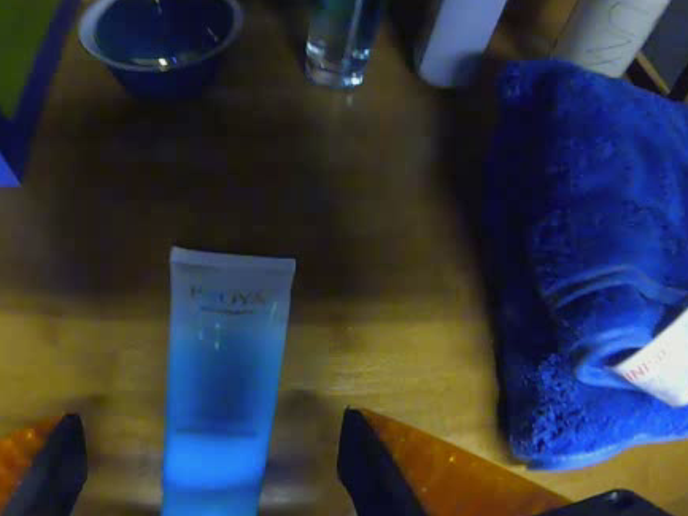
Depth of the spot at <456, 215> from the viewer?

23.4 centimeters

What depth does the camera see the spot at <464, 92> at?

27.2 centimeters

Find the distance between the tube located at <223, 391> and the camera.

14.9 centimeters

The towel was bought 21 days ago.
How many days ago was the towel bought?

The towel was bought 21 days ago.

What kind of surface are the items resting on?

They are resting on a brown surface that looks like wood.

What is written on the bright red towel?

The towel is blue, not red, and no writing can be made out on its fabric.

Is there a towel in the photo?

Yes, there is a towel on the right side.

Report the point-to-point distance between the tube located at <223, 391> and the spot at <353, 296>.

7.6 centimeters

